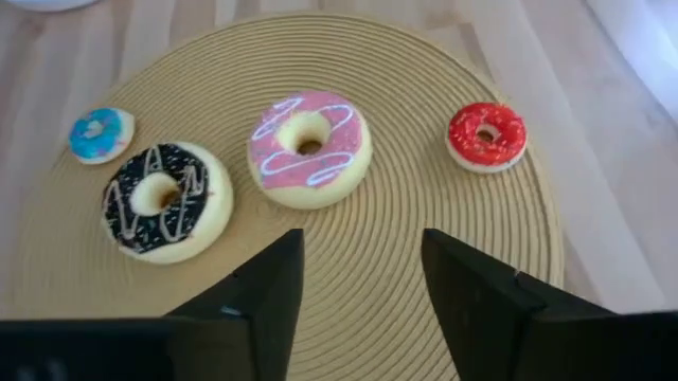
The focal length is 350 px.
From the fingertips, how far forward (along the gripper axis) is the pink donut at (307, 181), in millimetres? No need to be exact.
Answer:
99
In the direction the gripper is pointing, how far off is the red donut at (485, 133), in millimetres? No need to be exact.
Answer:
130
how to center the jaws on the red donut at (485, 133)? left or right, up or down, how much
I need it in millimetres. No need to be exact. Count right and down as positive.
Answer:
87, -10
Should the jaws be shifted right to match up with the pink donut at (307, 181)?
Answer:
No
